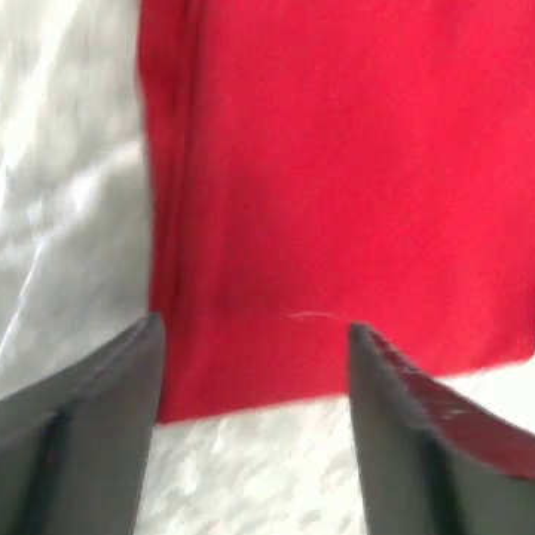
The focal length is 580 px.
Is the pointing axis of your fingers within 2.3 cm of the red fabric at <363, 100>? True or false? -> false
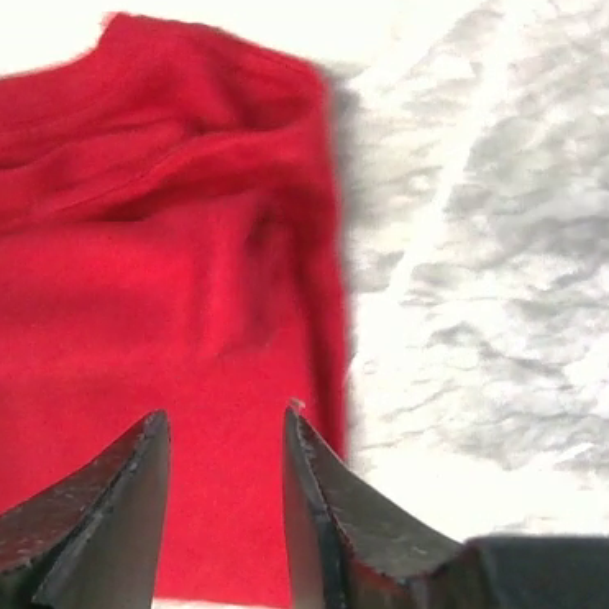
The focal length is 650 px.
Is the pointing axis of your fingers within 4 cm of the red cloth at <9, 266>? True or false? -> false
